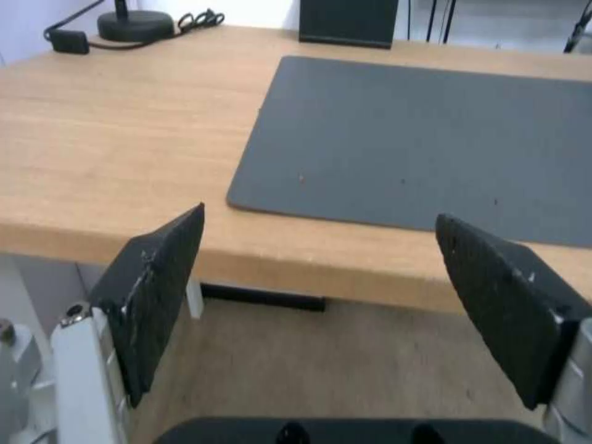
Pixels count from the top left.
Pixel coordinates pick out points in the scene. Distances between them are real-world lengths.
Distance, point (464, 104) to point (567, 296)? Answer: That's roughly 15.9 in.
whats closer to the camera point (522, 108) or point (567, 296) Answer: Should be point (567, 296).
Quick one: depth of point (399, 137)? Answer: Somewhere near 13.1 in.
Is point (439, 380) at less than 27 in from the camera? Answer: No
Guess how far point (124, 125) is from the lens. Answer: 12.9 in or so.
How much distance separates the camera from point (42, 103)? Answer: 14.2 in from the camera.
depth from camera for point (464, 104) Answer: I'd say 16.4 in.
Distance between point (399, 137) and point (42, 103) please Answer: I'd say 16.7 in.
